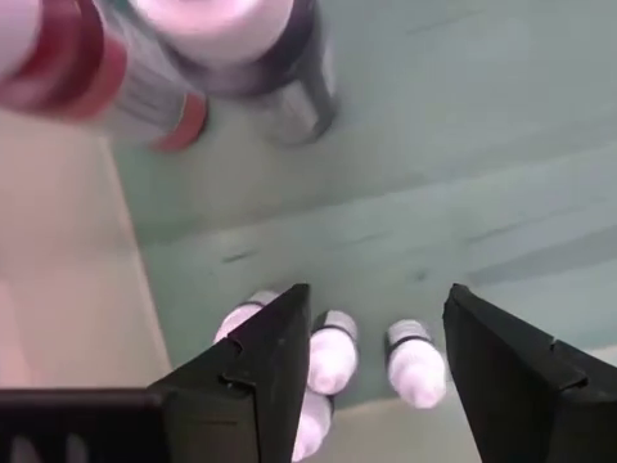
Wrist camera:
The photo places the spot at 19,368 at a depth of 0.182 m.
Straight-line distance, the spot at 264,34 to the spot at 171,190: 0.106 m.
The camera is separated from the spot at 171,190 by 0.169 m.
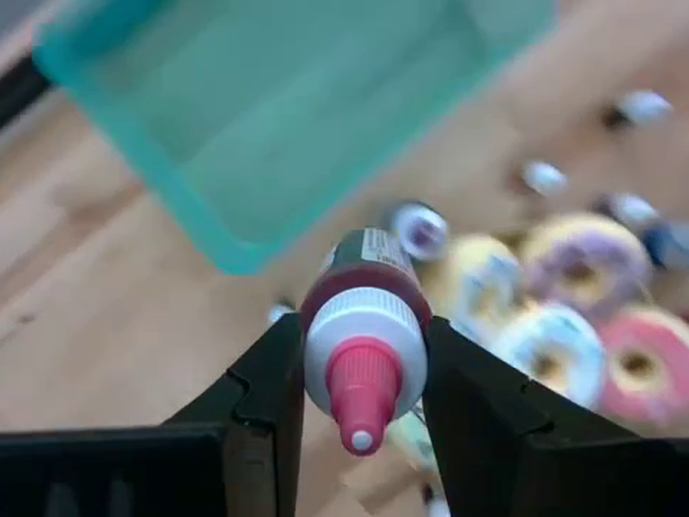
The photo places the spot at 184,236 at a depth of 0.337 m.
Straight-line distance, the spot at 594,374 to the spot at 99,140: 0.378 m.
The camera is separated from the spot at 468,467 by 0.076 m.
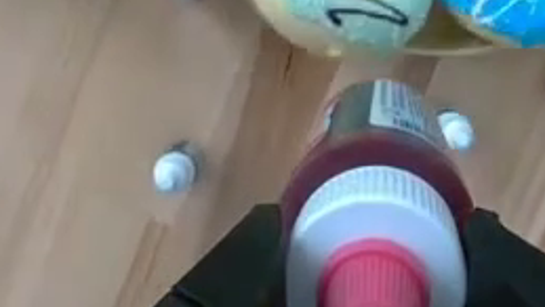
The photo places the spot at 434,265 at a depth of 0.089 m.
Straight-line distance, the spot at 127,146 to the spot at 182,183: 0.051 m.
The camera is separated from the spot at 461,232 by 0.097 m.
